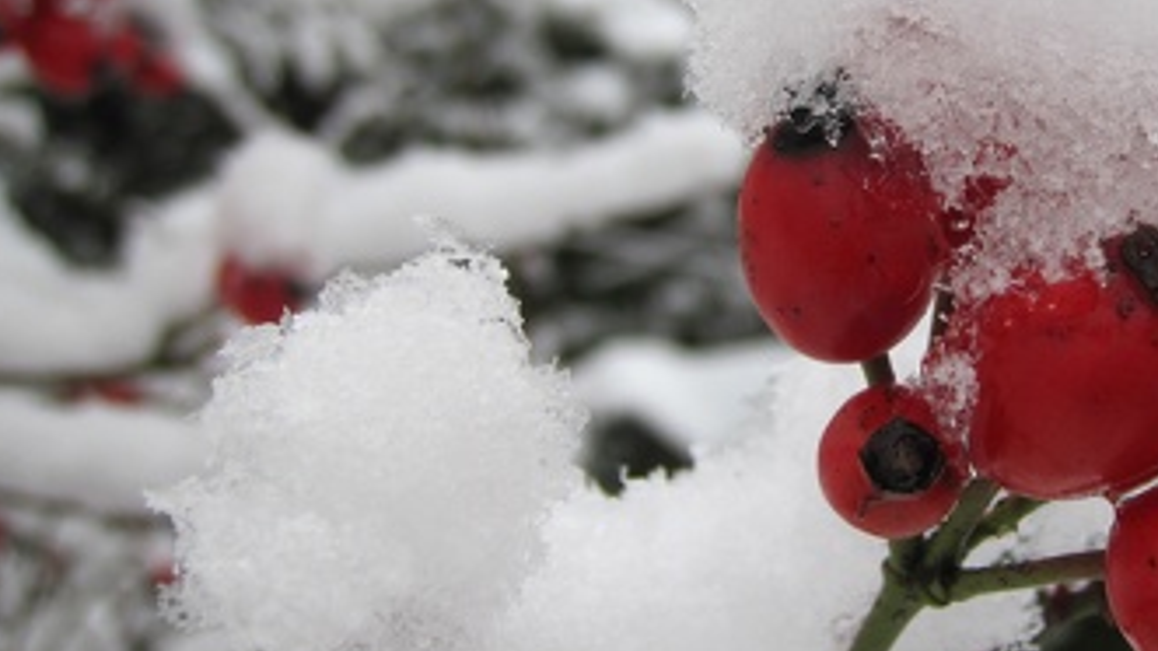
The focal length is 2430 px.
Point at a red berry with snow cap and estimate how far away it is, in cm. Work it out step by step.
Location: (837, 232)
Edges: (823, 89), (855, 358)
Size in pixels = sqrt((855 - 823)**2 + (358 - 89)**2) = 271 px
Real size ~ 1.4 cm
Depth = focal length * real size / size in pixels = 2430 * 1.4 / 271 = 12.6 cm
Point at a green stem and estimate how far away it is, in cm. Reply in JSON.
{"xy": [1026, 575], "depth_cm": 13.2}
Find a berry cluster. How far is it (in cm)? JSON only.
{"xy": [1047, 407], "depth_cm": 12.3}
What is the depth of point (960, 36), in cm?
12.4
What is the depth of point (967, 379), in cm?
12.7
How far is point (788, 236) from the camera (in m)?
0.128
